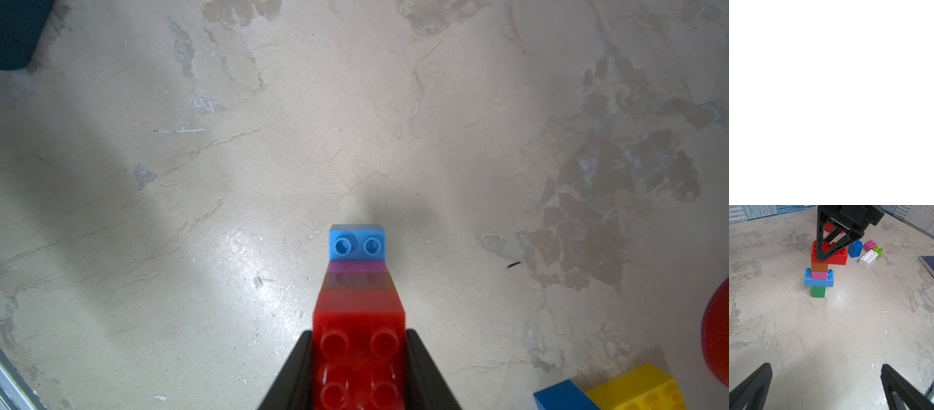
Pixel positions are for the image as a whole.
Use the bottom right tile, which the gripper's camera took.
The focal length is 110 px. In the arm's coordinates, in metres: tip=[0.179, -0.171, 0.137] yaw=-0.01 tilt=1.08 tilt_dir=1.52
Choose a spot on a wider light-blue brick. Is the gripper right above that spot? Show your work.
Wider light-blue brick: pixel (818, 282)
Where the gripper would land: (822, 379)
Error right in the image ≈ -0.014 m
Error up in the image ≈ 0.163 m
Image right, in the arm's axes = (cos(yaw), sin(yaw)) = (cos(-0.01), sin(-0.01)) = (1.000, -0.010)
Image up, in the arm's axes = (-sin(yaw), cos(yaw)) = (0.010, 1.000)
Move = error right * image right + error up * image up = -0.014 * (1.000, -0.010) + 0.163 * (0.010, 1.000) = (-0.012, 0.163) m
New position = tip + move = (0.179, -0.171) + (-0.012, 0.163) = (0.167, -0.008) m
Distance to move = sqrt((-0.012)^2 + 0.163^2) = 0.163 m
Lined up (within 0.02 m)? 0.163 >= 0.02, so no
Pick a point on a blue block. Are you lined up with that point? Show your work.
Blue block: pixel (854, 249)
Where the gripper would land: (822, 379)
Error right in the image ≈ 0.091 m
Error up in the image ≈ 0.325 m
Image right, in the arm's axes = (cos(yaw), sin(yaw)) = (cos(-0.01), sin(-0.01)) = (1.000, -0.010)
Image up, in the arm's axes = (-sin(yaw), cos(yaw)) = (0.010, 1.000)
Move = error right * image right + error up * image up = 0.091 * (1.000, -0.010) + 0.325 * (0.010, 1.000) = (0.094, 0.324) m
New position = tip + move = (0.179, -0.171) + (0.094, 0.324) = (0.273, 0.153) m
Distance to move = sqrt(0.094^2 + 0.324^2) = 0.337 m
Lined up (within 0.02 m)? 0.337 >= 0.02, so no
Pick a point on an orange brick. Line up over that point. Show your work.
Orange brick: pixel (819, 267)
Where the gripper would land: (822, 379)
Error right in the image ≈ -0.013 m
Error up in the image ≈ 0.166 m
Image right, in the arm's axes = (cos(yaw), sin(yaw)) = (cos(-0.01), sin(-0.01)) = (1.000, -0.010)
Image up, in the arm's axes = (-sin(yaw), cos(yaw)) = (0.010, 1.000)
Move = error right * image right + error up * image up = -0.013 * (1.000, -0.010) + 0.166 * (0.010, 1.000) = (-0.011, 0.166) m
New position = tip + move = (0.179, -0.171) + (-0.011, 0.166) = (0.168, -0.005) m
Distance to move = sqrt((-0.011)^2 + 0.166^2) = 0.166 m
Lined up to begin with (within 0.02 m)? 0.166 >= 0.02, so no
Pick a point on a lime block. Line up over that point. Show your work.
Lime block: pixel (879, 251)
Where the gripper would land: (822, 379)
Error right in the image ≈ 0.176 m
Error up in the image ≈ 0.334 m
Image right, in the arm's axes = (cos(yaw), sin(yaw)) = (cos(-0.01), sin(-0.01)) = (1.000, -0.010)
Image up, in the arm's axes = (-sin(yaw), cos(yaw)) = (0.010, 1.000)
Move = error right * image right + error up * image up = 0.176 * (1.000, -0.010) + 0.334 * (0.010, 1.000) = (0.179, 0.332) m
New position = tip + move = (0.179, -0.171) + (0.179, 0.332) = (0.358, 0.161) m
Distance to move = sqrt(0.179^2 + 0.332^2) = 0.377 m
Lined up to begin with (within 0.02 m)? 0.377 >= 0.02, so no
